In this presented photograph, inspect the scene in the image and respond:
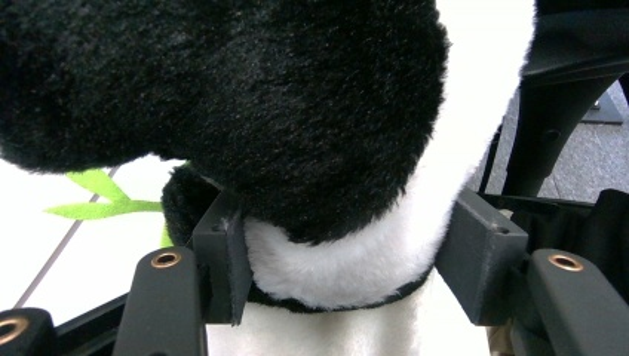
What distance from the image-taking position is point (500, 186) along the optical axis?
102.1 cm

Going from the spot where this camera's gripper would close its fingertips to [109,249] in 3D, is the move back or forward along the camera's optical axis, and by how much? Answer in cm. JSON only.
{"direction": "forward", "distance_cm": 15.2}

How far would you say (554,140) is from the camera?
0.432 metres

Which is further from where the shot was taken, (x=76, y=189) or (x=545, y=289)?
(x=76, y=189)

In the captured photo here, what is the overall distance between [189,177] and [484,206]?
89mm

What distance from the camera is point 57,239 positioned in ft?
0.854

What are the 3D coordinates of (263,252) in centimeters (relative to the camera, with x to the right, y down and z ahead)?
(-1.4, 2.0, 8.7)

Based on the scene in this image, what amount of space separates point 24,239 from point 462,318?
31.8cm

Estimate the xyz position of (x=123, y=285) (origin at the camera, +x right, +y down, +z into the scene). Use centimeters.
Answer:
(-14.8, 8.3, 24.8)

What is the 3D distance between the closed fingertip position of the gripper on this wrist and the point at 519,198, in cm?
46.8

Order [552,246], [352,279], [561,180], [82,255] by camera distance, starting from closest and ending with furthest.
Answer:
[352,279] < [82,255] < [552,246] < [561,180]

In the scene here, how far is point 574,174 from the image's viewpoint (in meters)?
1.022

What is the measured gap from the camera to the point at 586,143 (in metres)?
1.086

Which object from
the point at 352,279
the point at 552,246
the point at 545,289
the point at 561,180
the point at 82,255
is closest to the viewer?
the point at 545,289

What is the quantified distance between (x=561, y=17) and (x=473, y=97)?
0.399 meters

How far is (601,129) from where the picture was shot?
1.113 m

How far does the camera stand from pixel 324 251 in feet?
0.278

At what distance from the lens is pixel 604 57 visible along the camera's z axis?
315mm

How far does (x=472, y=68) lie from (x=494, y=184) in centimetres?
110.7

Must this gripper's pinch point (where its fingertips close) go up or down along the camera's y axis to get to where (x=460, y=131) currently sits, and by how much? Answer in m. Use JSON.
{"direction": "up", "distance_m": 0.018}

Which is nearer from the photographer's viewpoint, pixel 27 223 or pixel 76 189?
pixel 27 223

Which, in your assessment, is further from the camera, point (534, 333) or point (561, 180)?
point (561, 180)

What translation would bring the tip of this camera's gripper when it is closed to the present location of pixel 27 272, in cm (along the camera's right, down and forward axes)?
(-22.6, 6.3, 12.7)

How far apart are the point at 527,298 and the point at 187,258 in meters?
0.071

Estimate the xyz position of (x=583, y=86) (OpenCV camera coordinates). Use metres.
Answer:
(0.299, -0.102, 0.355)

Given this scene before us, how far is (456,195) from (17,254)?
29.6cm

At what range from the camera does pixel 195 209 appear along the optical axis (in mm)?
106
